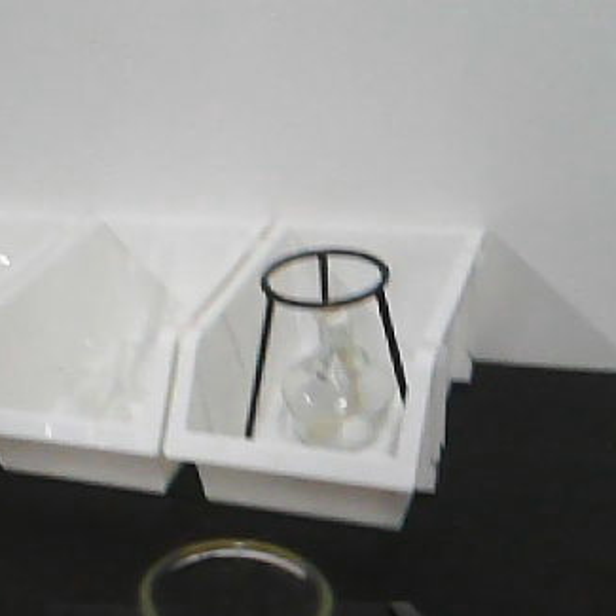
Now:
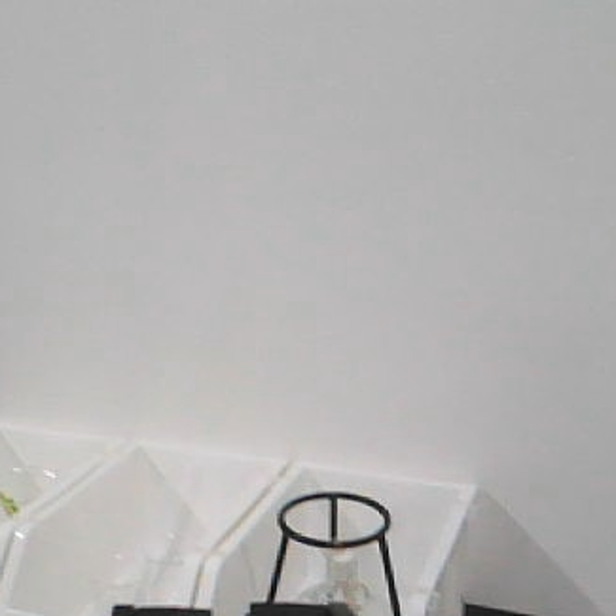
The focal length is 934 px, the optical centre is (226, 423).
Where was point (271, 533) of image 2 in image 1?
[255, 300]
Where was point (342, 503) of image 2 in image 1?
[332, 260]
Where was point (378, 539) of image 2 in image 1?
[376, 295]
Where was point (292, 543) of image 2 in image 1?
[279, 309]
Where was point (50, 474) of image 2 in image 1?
[3, 259]
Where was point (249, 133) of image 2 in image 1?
out of view
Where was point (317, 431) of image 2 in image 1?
[299, 180]
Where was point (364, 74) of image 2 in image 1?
out of view
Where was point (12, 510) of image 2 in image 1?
out of view
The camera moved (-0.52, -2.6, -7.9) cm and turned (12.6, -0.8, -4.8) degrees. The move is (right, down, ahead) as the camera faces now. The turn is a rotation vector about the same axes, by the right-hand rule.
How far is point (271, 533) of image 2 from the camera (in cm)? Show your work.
Same point in image 1: (255, 300)
Lens distortion: small
Without the rotation = (255, 300) rotated by (-12.6, 0.8, 4.8) degrees = (269, 509)
Disparity in y = 509 - 533 = -24 px
Pixels from centre = 509 - 423 = 86 px
Depth = (focal length * move down - pixels from centre * move ahead) / disparity = (934 * (-2.6) - 86 * (-7.9)) / (-24) = (-2428.4 - (-679.4)) / (-24) = -1749 / (-24) = 72.9 cm
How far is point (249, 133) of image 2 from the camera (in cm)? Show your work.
Same point in image 1: out of view, so can't triangulate
Depth by eye ≈ 72.5 cm
